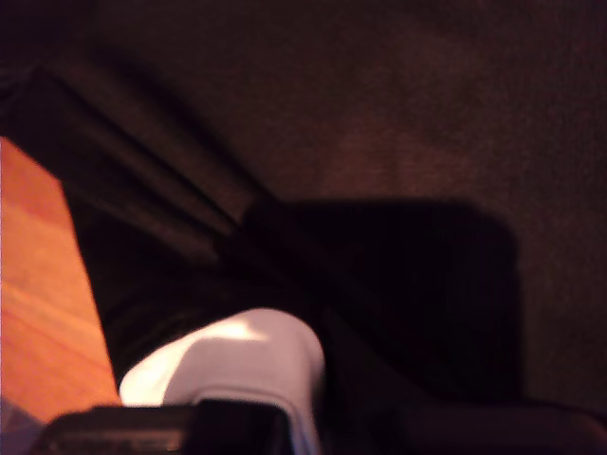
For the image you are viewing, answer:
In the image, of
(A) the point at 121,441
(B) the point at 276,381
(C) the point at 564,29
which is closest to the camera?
(A) the point at 121,441

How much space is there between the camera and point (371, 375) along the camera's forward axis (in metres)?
0.088

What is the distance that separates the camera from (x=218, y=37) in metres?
0.183

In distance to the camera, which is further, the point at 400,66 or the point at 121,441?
the point at 400,66

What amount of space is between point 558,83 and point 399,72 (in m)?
0.055

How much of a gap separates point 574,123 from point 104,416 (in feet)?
0.528

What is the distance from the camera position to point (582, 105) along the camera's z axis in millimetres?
146

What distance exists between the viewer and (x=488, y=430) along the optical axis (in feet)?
0.175

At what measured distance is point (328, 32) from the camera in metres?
0.172

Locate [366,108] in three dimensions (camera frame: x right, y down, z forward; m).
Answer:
(0.024, -0.049, 0.177)

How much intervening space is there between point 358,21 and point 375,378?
0.449ft

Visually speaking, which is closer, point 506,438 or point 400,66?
point 506,438

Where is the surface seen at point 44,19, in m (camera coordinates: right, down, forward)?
(-0.129, -0.102, 0.210)

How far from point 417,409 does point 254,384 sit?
3.9 cm

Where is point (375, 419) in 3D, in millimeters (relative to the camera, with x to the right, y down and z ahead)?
(10, 30, 68)

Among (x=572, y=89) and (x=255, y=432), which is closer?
(x=255, y=432)

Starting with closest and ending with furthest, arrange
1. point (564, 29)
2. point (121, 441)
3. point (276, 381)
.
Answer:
1. point (121, 441)
2. point (276, 381)
3. point (564, 29)

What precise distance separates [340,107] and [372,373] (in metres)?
0.121

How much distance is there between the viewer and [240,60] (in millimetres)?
184

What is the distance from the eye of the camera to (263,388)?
8.4 centimetres

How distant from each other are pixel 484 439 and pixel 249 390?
45 millimetres

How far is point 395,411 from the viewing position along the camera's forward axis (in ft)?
0.187

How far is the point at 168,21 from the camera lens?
187 millimetres
